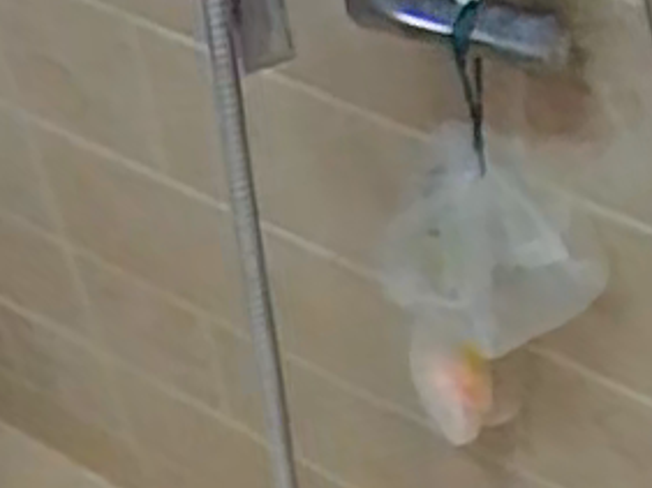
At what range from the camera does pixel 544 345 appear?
35.95 inches

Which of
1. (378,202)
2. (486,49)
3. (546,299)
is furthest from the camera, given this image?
(378,202)

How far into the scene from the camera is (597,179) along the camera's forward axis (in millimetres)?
773

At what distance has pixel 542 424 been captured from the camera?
1.016 metres

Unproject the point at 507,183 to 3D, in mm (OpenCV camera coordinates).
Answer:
(103, -34, 795)

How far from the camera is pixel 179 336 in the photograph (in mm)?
1220

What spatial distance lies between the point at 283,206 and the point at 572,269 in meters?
0.247

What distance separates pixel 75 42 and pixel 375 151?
9.44 inches

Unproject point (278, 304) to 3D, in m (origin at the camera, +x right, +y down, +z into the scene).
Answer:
(-0.035, 0.045, 1.062)

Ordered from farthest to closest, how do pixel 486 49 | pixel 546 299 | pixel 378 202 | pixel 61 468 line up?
pixel 61 468 > pixel 378 202 > pixel 546 299 > pixel 486 49

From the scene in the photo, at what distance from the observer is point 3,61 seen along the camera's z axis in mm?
1057

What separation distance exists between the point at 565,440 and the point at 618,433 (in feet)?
0.233

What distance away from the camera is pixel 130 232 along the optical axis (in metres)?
1.140

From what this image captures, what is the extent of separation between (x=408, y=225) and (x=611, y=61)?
0.511ft

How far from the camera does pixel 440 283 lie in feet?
2.685

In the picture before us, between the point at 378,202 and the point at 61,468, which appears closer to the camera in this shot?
the point at 378,202

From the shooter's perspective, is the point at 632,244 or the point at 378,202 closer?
the point at 632,244

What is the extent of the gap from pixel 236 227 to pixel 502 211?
0.917 feet

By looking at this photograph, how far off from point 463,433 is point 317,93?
257 mm

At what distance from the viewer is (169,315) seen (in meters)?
1.208

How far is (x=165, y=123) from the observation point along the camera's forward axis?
0.987m

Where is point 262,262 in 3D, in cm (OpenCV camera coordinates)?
(-4.6, 1.4, 103.4)
